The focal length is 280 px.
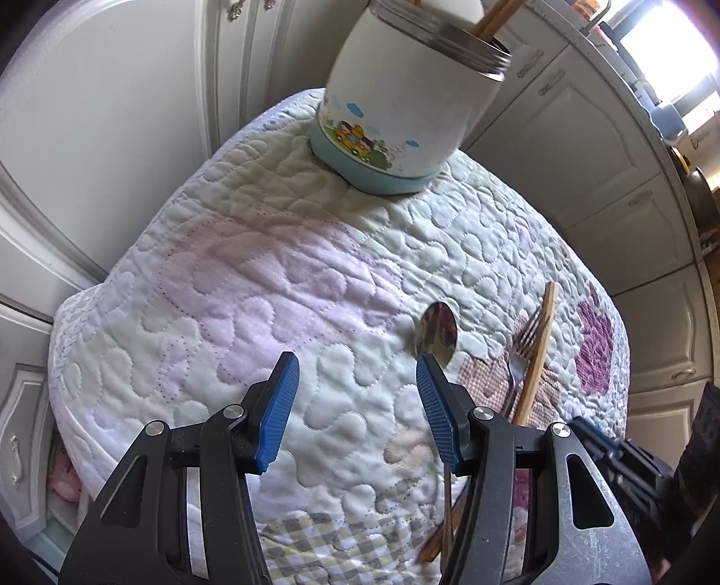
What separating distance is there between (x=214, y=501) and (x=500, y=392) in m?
0.186

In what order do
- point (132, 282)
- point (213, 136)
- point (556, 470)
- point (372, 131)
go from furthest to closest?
point (213, 136) > point (372, 131) > point (132, 282) > point (556, 470)

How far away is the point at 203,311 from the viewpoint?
0.127m

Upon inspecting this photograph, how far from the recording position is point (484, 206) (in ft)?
0.718

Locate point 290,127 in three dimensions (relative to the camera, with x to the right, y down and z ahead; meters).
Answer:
(-0.050, -0.127, 0.180)

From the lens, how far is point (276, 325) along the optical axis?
0.454 feet

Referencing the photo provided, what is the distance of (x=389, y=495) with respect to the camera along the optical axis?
0.419 ft

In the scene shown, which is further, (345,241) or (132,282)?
(345,241)

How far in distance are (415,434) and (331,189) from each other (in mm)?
161

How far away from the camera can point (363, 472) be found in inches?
5.07

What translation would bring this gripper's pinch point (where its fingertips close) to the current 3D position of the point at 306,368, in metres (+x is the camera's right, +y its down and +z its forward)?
(-0.025, 0.003, 0.006)

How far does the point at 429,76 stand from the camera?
0.100m

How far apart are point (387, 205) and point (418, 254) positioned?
40 mm

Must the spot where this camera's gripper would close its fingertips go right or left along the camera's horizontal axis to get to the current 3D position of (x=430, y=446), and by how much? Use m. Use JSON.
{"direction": "right", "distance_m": 0.045}

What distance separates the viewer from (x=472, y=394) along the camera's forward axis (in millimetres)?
161

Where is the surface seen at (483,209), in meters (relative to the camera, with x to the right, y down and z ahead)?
(0.111, -0.074, 0.217)

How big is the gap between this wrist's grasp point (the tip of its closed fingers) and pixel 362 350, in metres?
0.020

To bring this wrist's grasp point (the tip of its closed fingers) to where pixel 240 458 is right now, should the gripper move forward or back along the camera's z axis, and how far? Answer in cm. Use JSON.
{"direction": "back", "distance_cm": 6.9}

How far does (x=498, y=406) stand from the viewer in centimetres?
16.6

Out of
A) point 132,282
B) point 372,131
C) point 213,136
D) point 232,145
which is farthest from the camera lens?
point 213,136

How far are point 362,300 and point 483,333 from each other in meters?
0.092

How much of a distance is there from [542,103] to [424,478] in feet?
2.671

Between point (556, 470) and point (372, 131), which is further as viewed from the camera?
point (372, 131)

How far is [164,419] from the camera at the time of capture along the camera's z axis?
0.105m

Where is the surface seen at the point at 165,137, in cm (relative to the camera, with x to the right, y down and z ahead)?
(-24.6, -20.2, 25.2)

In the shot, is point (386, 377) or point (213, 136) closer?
point (386, 377)

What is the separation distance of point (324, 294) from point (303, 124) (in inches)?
5.47
